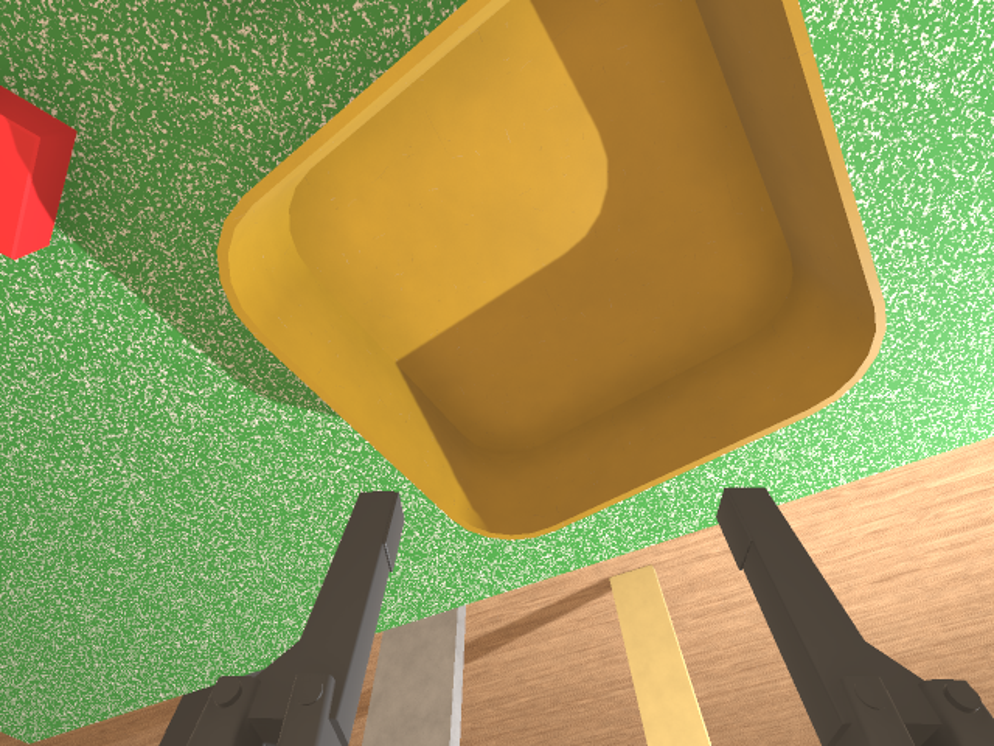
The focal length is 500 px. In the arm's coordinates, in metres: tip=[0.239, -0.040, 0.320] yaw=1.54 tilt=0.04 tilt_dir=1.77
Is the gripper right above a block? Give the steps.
Block: pixel (30, 174)
Spot straight below the gripper: (518, 238)
Offset right in the picture ≈ -0.272 m
Offset up in the picture ≈ 0.057 m
Picture right, in the arm's axes = (cos(yaw), sin(yaw)) = (cos(1.54), sin(1.54)) = (0.031, 1.000)
Picture up, in the arm's axes = (-sin(yaw), cos(yaw)) = (-1.000, 0.031)
Move = offset right × picture right + offset up × picture up = -0.272 × (0.031, 1.000) + 0.057 × (-1.000, 0.031) = (-0.065, -0.270) m
New position = tip + move = (0.239, -0.040) + (-0.065, -0.270) = (0.174, -0.310) m
Length of the move = √((-0.065)² + (-0.270)²) = 0.278 m
Lined up (within 0.02 m)? 0.278 ≥ 0.02, so no
